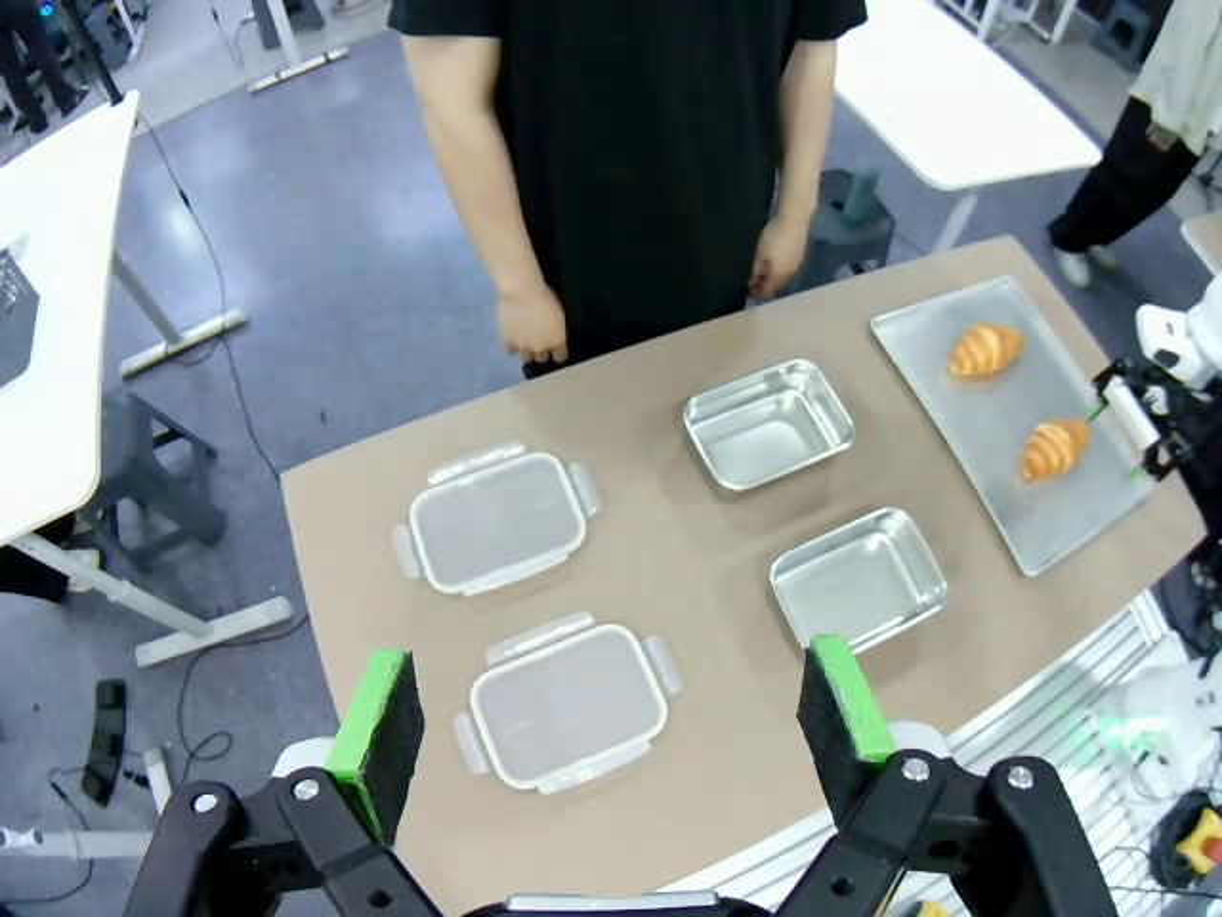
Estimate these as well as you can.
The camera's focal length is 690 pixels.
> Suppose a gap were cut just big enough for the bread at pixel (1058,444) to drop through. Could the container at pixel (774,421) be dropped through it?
no
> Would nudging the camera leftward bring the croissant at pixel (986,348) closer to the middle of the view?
no
